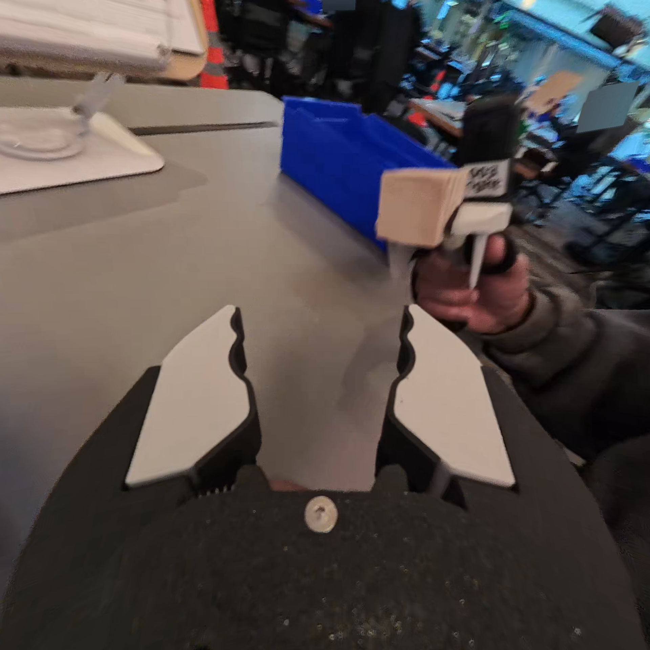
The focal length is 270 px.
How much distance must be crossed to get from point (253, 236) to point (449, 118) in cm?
164.6

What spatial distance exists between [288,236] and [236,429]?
343 mm

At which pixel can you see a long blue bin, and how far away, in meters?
(337,154), 0.395 meters

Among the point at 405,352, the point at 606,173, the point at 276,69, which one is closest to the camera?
the point at 405,352

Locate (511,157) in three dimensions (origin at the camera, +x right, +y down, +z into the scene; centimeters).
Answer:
(16.3, -14.7, 23.8)

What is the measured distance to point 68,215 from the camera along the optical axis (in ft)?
0.91

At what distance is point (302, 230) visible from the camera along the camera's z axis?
0.40 metres

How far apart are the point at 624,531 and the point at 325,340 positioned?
291 millimetres

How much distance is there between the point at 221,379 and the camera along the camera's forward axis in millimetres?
82

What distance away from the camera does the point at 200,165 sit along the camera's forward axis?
0.41 m

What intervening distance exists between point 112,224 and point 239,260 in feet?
0.43

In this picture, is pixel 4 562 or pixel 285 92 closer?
pixel 4 562

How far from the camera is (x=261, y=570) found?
43 millimetres

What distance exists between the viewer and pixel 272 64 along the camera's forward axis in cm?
289.9

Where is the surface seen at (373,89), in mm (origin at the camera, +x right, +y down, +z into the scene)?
(318, -1531, 1773)

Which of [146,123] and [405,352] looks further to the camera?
[146,123]

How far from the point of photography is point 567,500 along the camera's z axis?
5.5 centimetres

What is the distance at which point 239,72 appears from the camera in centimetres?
254.4

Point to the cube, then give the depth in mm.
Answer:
(413, 207), 156 mm
